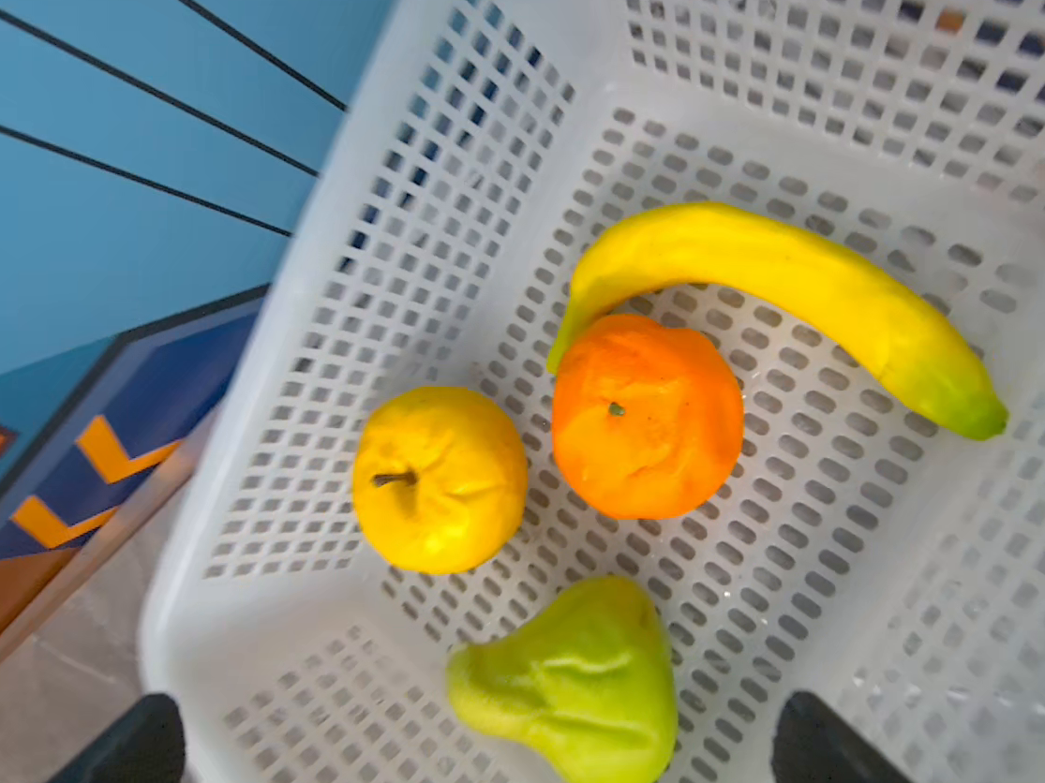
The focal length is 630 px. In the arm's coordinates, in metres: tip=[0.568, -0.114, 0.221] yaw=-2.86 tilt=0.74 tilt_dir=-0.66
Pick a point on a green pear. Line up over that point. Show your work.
Green pear: at (569, 689)
Spot straight below the gripper: (687, 540)
Error right in the image ≈ -0.031 m
Error up in the image ≈ -0.041 m
Image right, in the arm's axes = (cos(yaw), sin(yaw)) = (cos(-2.86), sin(-2.86)) = (-0.961, -0.278)
Image up, in the arm's axes = (-sin(yaw), cos(yaw)) = (0.278, -0.961)
Move = error right · image right + error up · image up = -0.031 · (-0.961, -0.278) + (-0.041) · (0.278, -0.961) = (0.018, 0.048) m
Goal = tip + move = (0.568, -0.114) + (0.018, 0.048) = (0.586, -0.066) m
Distance to move = √(0.018² + 0.048²) = 0.051 m
Lined up already (within 0.02 m)? 0.051 ≥ 0.02, so no
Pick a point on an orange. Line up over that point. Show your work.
Orange: at (644, 389)
Spot straight below the gripper: (687, 540)
Error right in the image ≈ -0.004 m
Error up in the image ≈ 0.056 m
Image right, in the arm's axes = (cos(yaw), sin(yaw)) = (cos(-2.86), sin(-2.86)) = (-0.961, -0.278)
Image up, in the arm's axes = (-sin(yaw), cos(yaw)) = (0.278, -0.961)
Move = error right · image right + error up · image up = -0.004 · (-0.961, -0.278) + 0.056 · (0.278, -0.961) = (0.019, -0.053) m
Goal = tip + move = (0.568, -0.114) + (0.019, -0.053) = (0.587, -0.167) m
Distance to move = √(0.019² + (-0.053)²) = 0.056 m
Lined up already (within 0.02 m)? 0.056 ≥ 0.02, so no
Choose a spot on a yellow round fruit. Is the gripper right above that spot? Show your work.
Yellow round fruit: at (438, 463)
Spot straight below the gripper: (687, 540)
Error right in the image ≈ -0.080 m
Error up in the image ≈ 0.032 m
Image right, in the arm's axes = (cos(yaw), sin(yaw)) = (cos(-2.86), sin(-2.86)) = (-0.961, -0.278)
Image up, in the arm's axes = (-sin(yaw), cos(yaw)) = (0.278, -0.961)
Move = error right · image right + error up · image up = -0.080 · (-0.961, -0.278) + 0.032 · (0.278, -0.961) = (0.086, -0.009) m
Goal = tip + move = (0.568, -0.114) + (0.086, -0.009) = (0.654, -0.123) m
Distance to move = √(0.086² + (-0.009)²) = 0.086 m
Lined up (within 0.02 m)? 0.086 ≥ 0.02, so no
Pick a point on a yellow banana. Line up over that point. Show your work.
Yellow banana: at (676, 244)
Spot straight below the gripper: (687, 540)
Error right in the image ≈ 0.006 m
Error up in the image ≈ 0.108 m
Image right, in the arm's axes = (cos(yaw), sin(yaw)) = (cos(-2.86), sin(-2.86)) = (-0.961, -0.278)
Image up, in the arm's axes = (-sin(yaw), cos(yaw)) = (0.278, -0.961)
Move = error right · image right + error up · image up = 0.006 · (-0.961, -0.278) + 0.108 · (0.278, -0.961) = (0.024, -0.105) m
Goal = tip + move = (0.568, -0.114) + (0.024, -0.105) = (0.592, -0.219) m
Distance to move = √(0.024² + (-0.105)²) = 0.108 m
Lined up already (within 0.02 m)? 0.108 ≥ 0.02, so no
